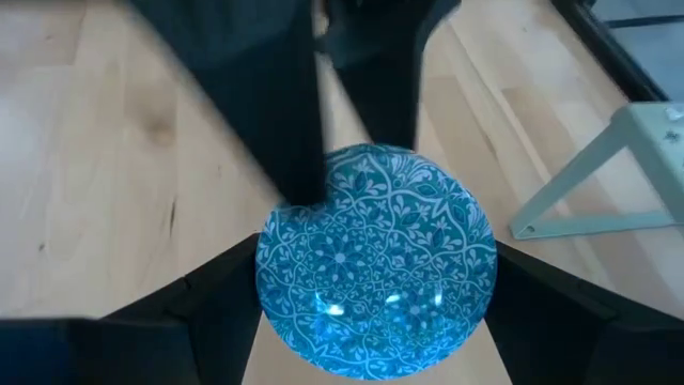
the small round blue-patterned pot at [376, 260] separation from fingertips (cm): 2.4
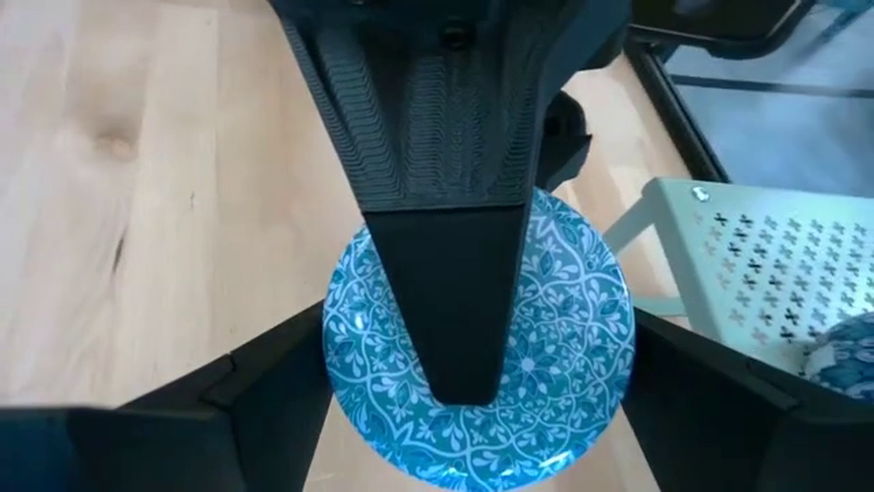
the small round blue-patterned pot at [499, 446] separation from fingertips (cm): 3.3
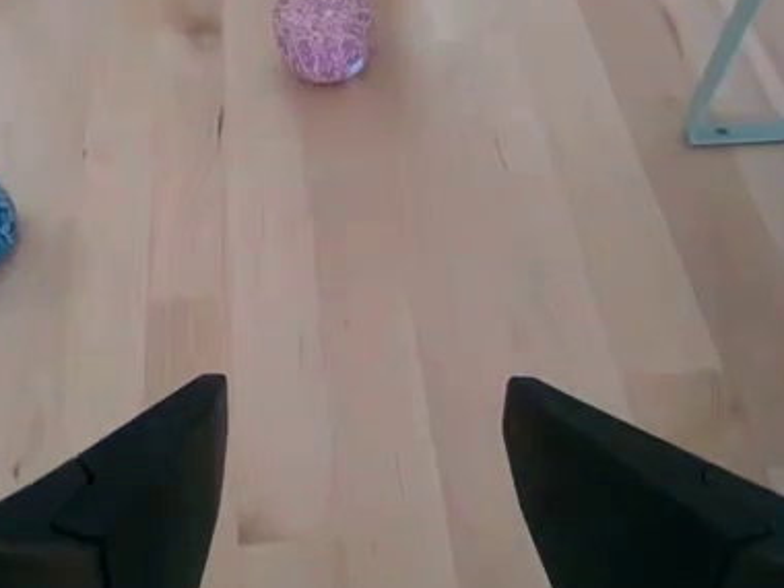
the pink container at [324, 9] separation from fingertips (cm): 34.7
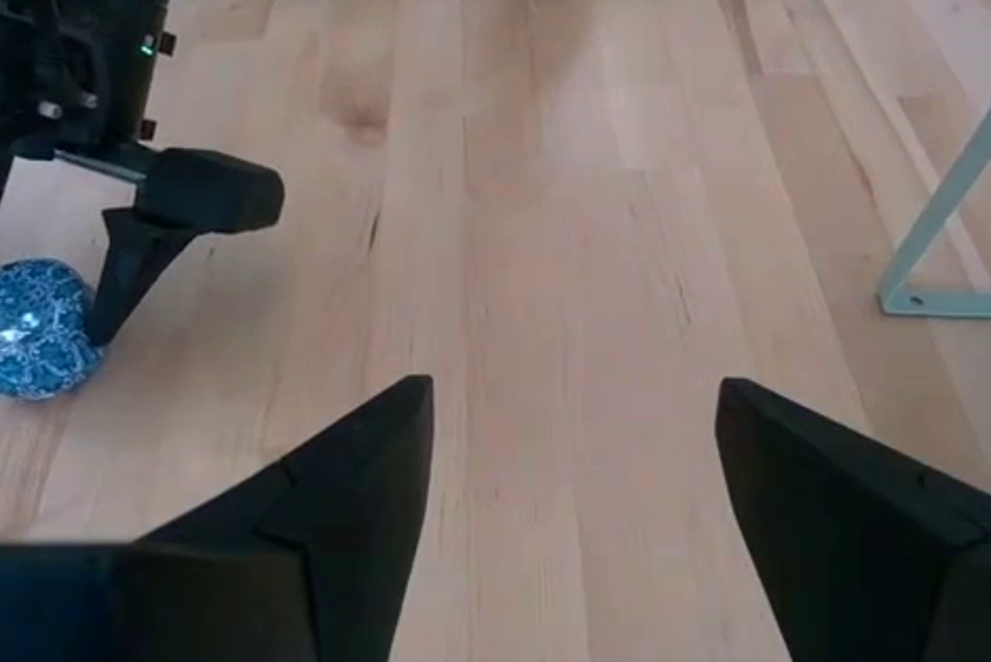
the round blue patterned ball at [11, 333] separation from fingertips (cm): 30.1
